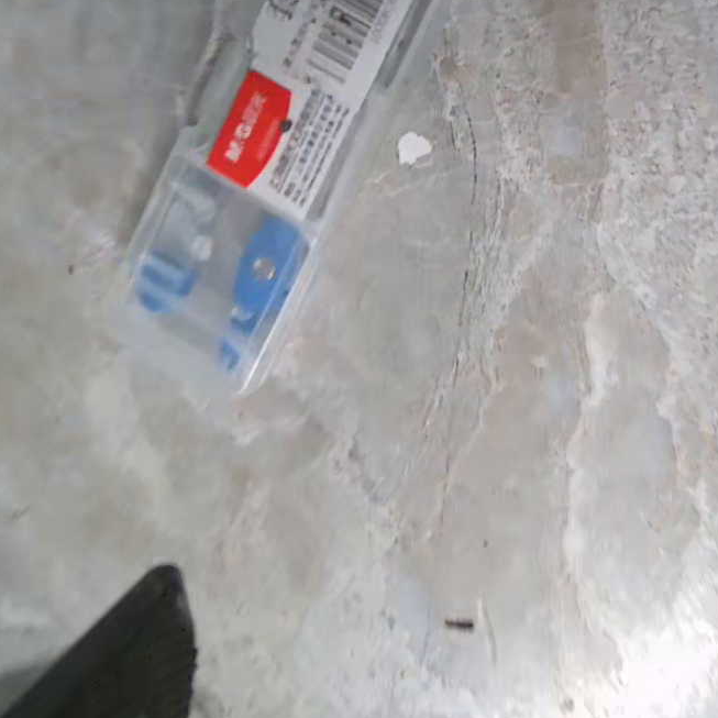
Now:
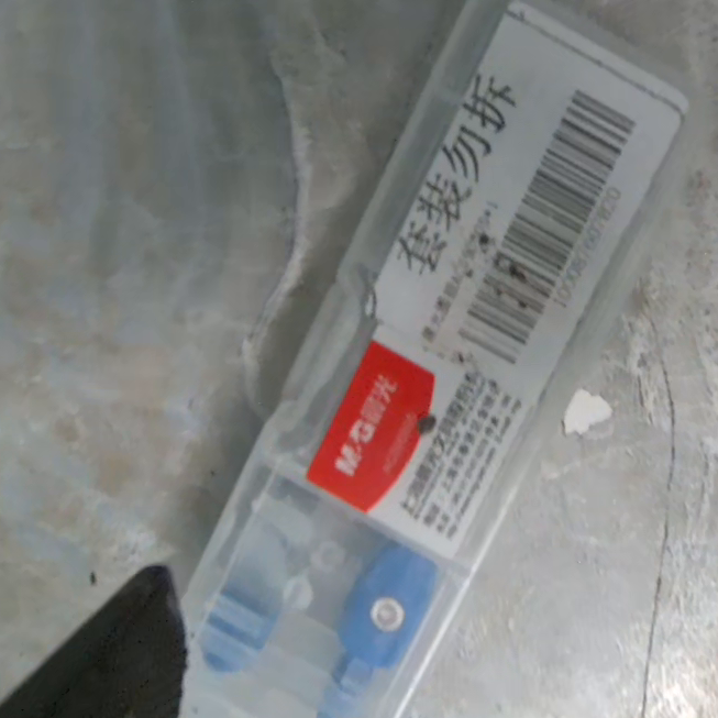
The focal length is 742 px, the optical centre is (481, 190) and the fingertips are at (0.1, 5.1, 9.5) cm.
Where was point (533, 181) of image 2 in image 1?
out of view
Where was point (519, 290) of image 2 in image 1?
[346, 32]
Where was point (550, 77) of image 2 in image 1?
out of view
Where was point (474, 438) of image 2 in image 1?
[318, 135]
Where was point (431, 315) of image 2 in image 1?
[289, 49]
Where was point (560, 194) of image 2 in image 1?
out of view
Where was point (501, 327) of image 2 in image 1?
[335, 57]
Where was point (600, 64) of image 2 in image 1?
out of view
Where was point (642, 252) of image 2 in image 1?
[444, 21]
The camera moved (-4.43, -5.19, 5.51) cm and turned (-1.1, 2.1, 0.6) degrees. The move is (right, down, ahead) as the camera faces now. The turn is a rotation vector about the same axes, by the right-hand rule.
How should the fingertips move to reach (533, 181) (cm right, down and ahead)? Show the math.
In image 1: out of view, so can't triangulate
Depth by eye ≈ 12.3 cm
Right of the camera = (x − centre x) × depth / focal length = (533 − 481) × 12.3 / 742 = 0.9 cm
Down from the camera = (y − centre y) × depth / focal length = (181 − 190) × 12.3 / 742 = -0.1 cm
From the fingertips = (right, down, depth) − fingertips = (0.9, -0.1, 12.3) − (0.1, 5.1, 9.5) = (0.8, -5.2, 2.8) cm
Between the fingers? no
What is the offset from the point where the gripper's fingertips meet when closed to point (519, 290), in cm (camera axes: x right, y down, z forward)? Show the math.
In image 1: (346, 32)
Lens distortion: small, but non-square pixels can throw off triangulation
Depth by eye ≈ 12.8 cm
Right of the camera = (x − centre x) × depth / focal length = (519 − 481) × 12.8 / 742 = 0.7 cm
Down from the camera = (y − centre y) × depth / focal length = (290 − 190) × 12.8 / 742 = 1.7 cm
From the fingertips = (right, down, depth) − fingertips = (0.7, 1.7, 12.8) − (0.1, 5.1, 9.5) = (0.6, -3.4, 3.3) cm
Between the fingers? no
